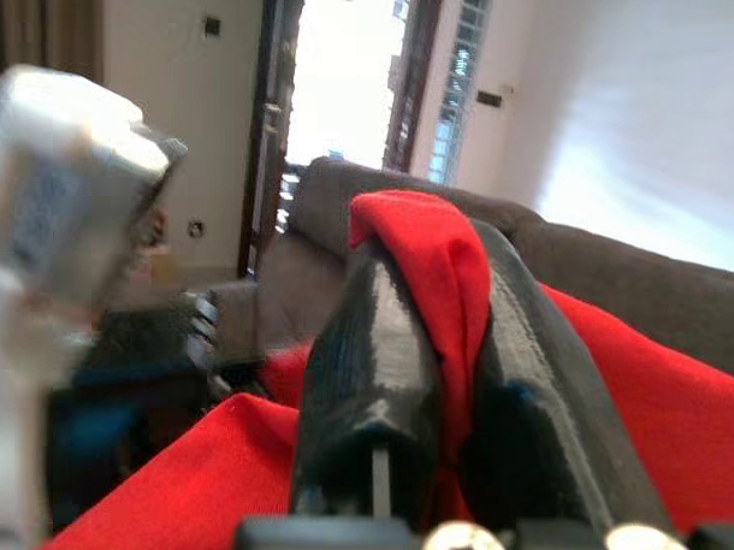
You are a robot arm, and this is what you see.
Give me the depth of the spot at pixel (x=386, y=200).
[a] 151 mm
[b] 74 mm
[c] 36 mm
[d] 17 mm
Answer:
b
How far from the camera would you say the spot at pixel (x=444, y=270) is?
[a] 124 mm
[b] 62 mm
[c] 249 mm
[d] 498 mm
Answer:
b
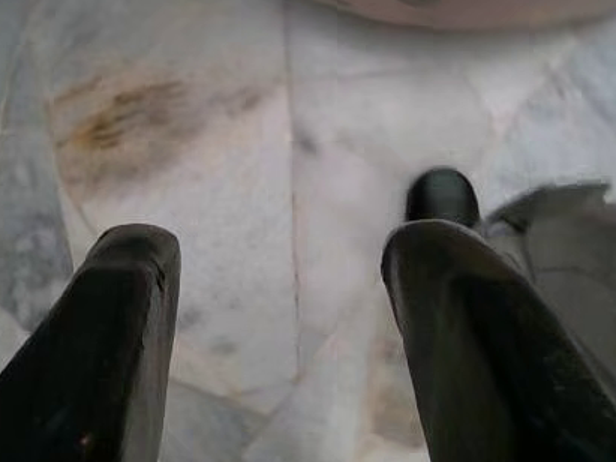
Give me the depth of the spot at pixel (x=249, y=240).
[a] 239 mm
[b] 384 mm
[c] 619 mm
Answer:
c
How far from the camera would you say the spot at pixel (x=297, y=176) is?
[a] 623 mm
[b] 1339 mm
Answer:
a
